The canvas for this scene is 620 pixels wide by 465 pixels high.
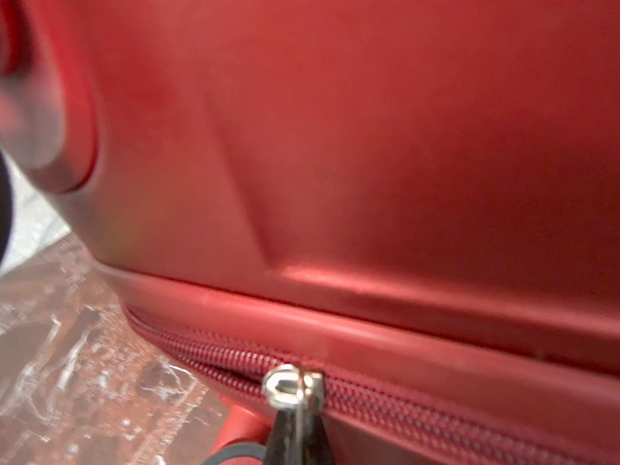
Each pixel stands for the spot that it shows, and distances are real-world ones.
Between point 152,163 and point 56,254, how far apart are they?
0.465m

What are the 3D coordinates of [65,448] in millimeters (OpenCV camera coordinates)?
(-173, 142, 199)

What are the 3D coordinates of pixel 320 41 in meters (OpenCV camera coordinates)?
(0.001, -0.025, 0.044)

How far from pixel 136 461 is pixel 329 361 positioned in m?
0.184

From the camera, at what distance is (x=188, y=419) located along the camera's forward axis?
0.649ft

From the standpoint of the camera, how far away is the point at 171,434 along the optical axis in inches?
7.58

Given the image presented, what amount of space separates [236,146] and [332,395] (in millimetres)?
70

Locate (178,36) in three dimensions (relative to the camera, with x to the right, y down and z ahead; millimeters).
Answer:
(-21, -29, 49)

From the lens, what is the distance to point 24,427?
21.7 centimetres

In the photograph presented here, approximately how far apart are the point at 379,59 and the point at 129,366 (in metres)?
0.282

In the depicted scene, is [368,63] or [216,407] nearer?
[368,63]

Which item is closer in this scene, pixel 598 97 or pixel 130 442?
pixel 598 97

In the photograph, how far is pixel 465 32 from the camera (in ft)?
0.132

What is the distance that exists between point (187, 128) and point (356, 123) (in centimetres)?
3.1

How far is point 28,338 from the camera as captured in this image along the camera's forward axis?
0.289m

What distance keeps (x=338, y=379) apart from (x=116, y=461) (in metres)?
0.195

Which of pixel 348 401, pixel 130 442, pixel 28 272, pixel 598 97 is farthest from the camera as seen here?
pixel 28 272

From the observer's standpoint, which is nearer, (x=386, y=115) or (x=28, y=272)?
(x=386, y=115)

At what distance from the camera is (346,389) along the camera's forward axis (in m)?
0.086

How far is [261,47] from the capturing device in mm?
46

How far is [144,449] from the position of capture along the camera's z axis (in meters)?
0.189

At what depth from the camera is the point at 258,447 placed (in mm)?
117

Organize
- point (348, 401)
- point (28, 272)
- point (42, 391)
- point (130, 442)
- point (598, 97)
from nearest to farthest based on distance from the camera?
point (598, 97) → point (348, 401) → point (130, 442) → point (42, 391) → point (28, 272)
